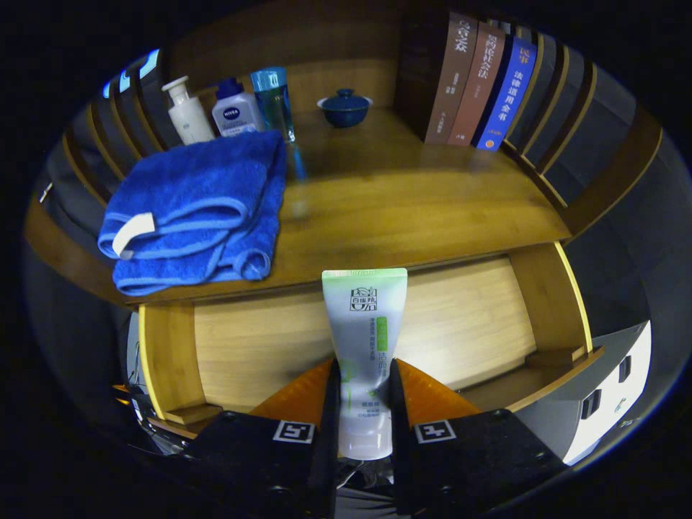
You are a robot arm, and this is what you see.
Looking through the camera, the open drawer at pixel (262, 346) is about 270 mm away.
The distance between the lens and the point at (299, 318) is 284 mm.
The straight-line distance between the open drawer at pixel (262, 346) and the blue towel at pixel (197, 209) is 206 mm.
The point at (244, 130) lies at roughly 261 mm from the camera.
The point at (272, 245) lies at roughly 184 mm from the camera.
